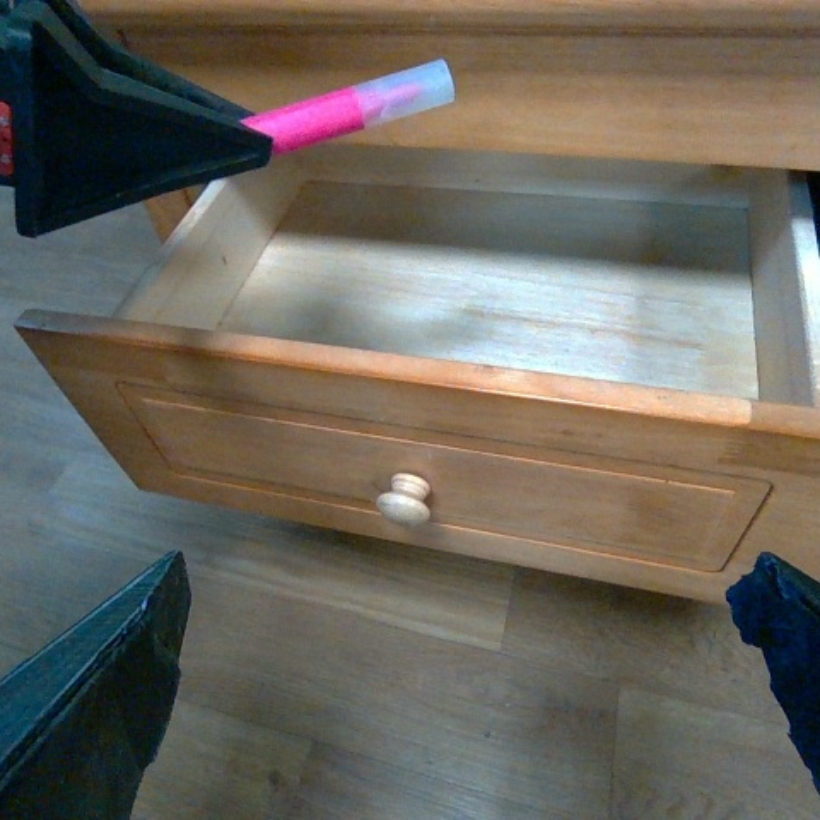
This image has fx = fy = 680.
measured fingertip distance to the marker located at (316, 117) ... 19.6 cm.
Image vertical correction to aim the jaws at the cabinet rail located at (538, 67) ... Up.
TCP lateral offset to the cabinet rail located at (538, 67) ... 5.5 cm to the right.
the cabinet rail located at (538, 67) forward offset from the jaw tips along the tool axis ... 27.6 cm.
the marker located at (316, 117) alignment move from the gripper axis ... 3.8 cm to the left; 4.2 cm up.
